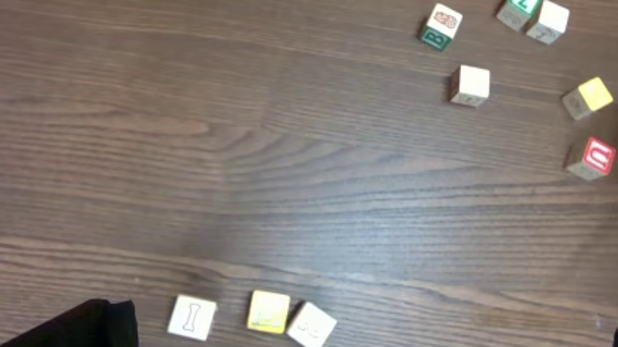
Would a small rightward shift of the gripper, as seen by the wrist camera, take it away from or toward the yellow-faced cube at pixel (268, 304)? away from
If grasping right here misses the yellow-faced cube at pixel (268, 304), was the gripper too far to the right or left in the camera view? right
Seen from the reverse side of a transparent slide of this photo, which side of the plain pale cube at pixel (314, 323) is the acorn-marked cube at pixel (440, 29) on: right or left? left
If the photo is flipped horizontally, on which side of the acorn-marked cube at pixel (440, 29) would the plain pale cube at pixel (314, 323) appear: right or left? right
